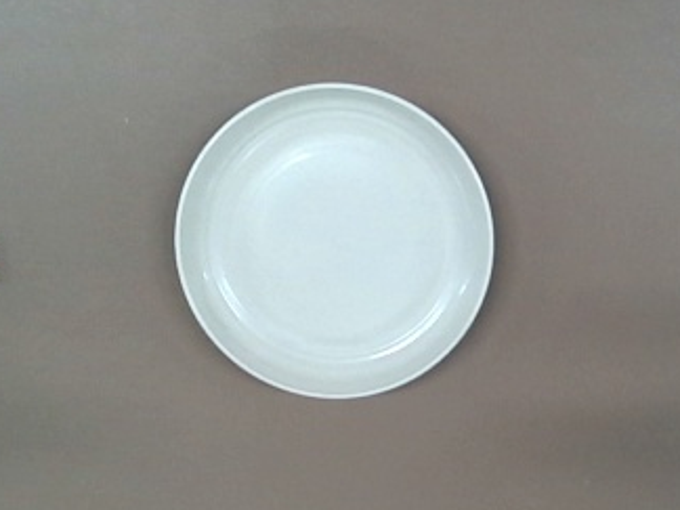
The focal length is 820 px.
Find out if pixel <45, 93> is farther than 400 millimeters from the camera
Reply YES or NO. YES.
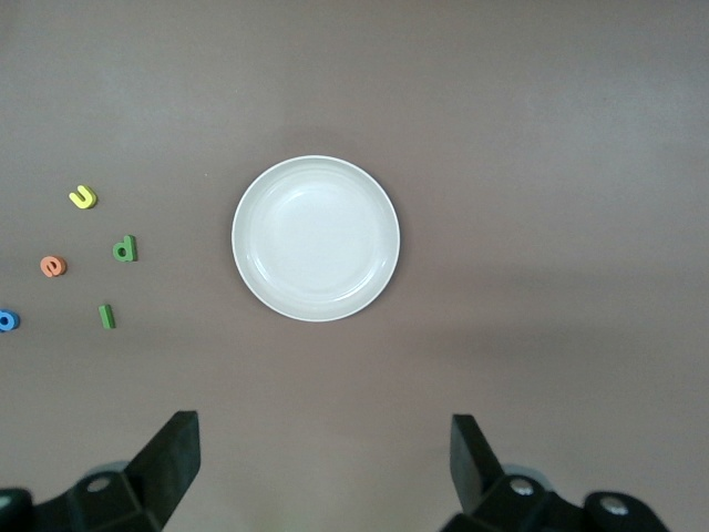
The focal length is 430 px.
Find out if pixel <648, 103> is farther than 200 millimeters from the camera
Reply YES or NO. YES.
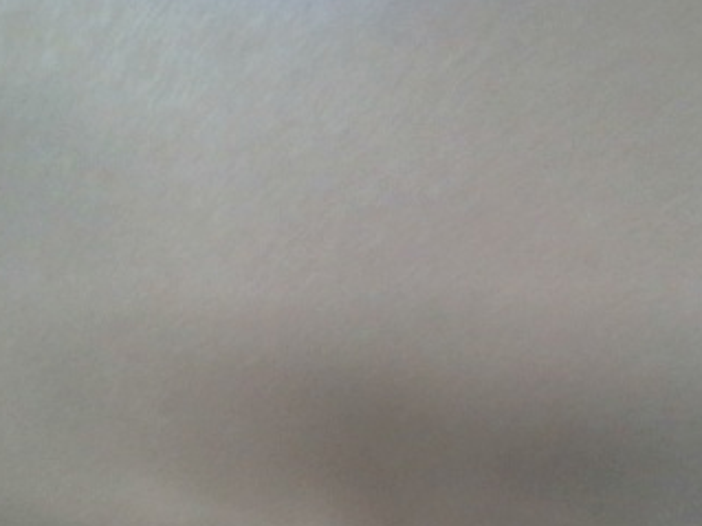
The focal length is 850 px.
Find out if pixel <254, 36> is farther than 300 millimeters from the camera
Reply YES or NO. NO.
